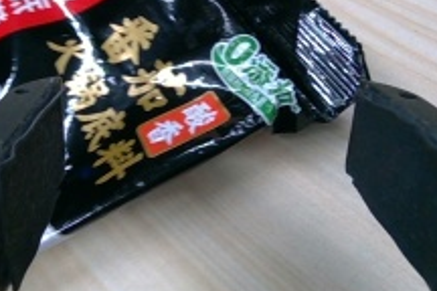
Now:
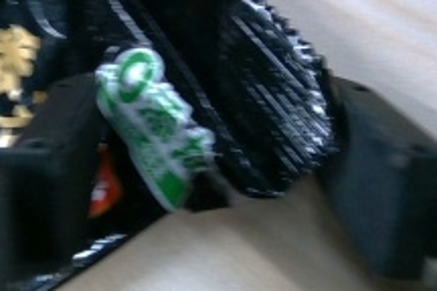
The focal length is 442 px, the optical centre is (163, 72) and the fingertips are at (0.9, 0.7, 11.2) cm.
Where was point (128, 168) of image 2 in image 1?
[235, 101]
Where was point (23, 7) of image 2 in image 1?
[145, 6]
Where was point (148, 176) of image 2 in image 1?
[252, 104]
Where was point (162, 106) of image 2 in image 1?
[262, 66]
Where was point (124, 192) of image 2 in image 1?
[230, 116]
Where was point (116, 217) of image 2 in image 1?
[226, 129]
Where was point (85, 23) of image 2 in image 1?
[199, 19]
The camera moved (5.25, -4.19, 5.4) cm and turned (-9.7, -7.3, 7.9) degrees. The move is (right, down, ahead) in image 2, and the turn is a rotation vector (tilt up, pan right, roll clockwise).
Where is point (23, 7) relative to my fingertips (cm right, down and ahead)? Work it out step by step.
Match in image 1: (145, 6)
Lens distortion: small
With the camera's turn undone = (145, 6) rotated by (9.7, 7.3, -7.9) degrees = (187, -74)
Disparity in x = 187 - 23 = 164 px
Pixels from centre = 187 - 163 = 24 px
Depth = (focal length * move right - pixels from centre * move ahead) / disparity = (442 * 5.25 - 24 * 5.4) / 164 = (2320.5 - 129.6) / 164 = 2190.9 / 164 = 13.4 cm
Right of the camera = (x - centre x) * depth / focal length = (23 - 163) * 13.4 / 442 = -4.2 cm
Down from the camera = (y - centre y) * depth / focal length = (7 - 72) * 13.4 / 442 = -2.0 cm
From the fingertips = (right, down, depth) - fingertips = (-4.2, -2.0, 13.4) - (0.9, 0.7, 11.2) = (-5.1, -2.7, 2.2) cm
Is that point where the fingertips would close? no
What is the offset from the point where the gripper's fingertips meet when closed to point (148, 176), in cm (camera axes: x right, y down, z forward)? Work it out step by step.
Match in image 1: (252, 104)
Lens distortion: small
With the camera's turn undone = (252, 104) rotated by (9.7, 7.3, -7.9) degrees = (311, 12)
Disparity in y = 12 - 176 = -164 px
Pixels from centre = 12 - 72 = -60 px
Depth = (focal length * move down - pixels from centre * move ahead) / disparity = (442 * (-4.19) - (-60) * 5.4) / (-164) = (-1851.98 - (-324)) / (-164) = -1527.98 / (-164) = 9.3 cm
Right of the camera = (x - centre x) * depth / focal length = (148 - 163) * 9.3 / 442 = -0.3 cm
Down from the camera = (y - centre y) * depth / focal length = (176 - 72) * 9.3 / 442 = 2.2 cm
From the fingertips = (right, down, depth) - fingertips = (-0.3, 2.2, 9.3) - (0.9, 0.7, 11.2) = (-1.2, 1.5, -1.9) cm
Is that point where the fingertips would close? yes
